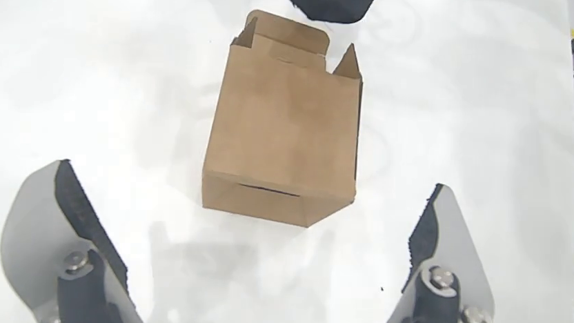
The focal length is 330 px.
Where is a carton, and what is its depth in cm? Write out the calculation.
Position in the image: (285, 133)
Edges: (217, 106), (359, 134)
Span in pixels = √((359 − 217)² + (134 − 106)²) = 145 px
Actual span ≈ 8.0 cm
Distance from the camera = focal length × actual span ÷ span in pixels = 330 × 8.0 ÷ 145 = 18.2 cm
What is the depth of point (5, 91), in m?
0.23
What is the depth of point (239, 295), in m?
0.22
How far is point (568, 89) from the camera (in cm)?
36.8
